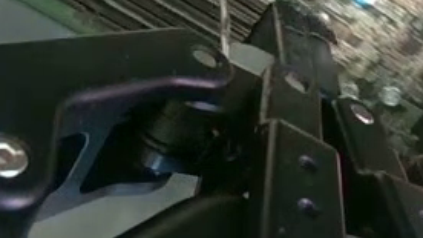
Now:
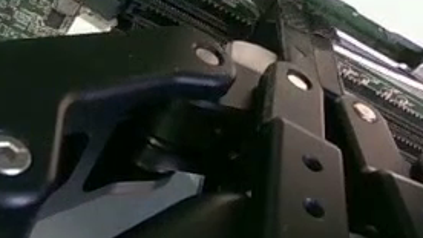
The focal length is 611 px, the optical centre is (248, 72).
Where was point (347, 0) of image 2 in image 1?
out of view
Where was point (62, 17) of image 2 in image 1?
out of view
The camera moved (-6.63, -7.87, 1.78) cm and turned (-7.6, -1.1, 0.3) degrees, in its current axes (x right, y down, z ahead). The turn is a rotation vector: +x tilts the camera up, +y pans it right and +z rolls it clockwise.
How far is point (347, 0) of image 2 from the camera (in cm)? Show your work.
In image 1: out of view, so can't triangulate
Depth by eye ~ 14.7 cm
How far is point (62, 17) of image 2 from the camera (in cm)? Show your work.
In image 1: out of view, so can't triangulate
Depth by eye ~ 16.0 cm
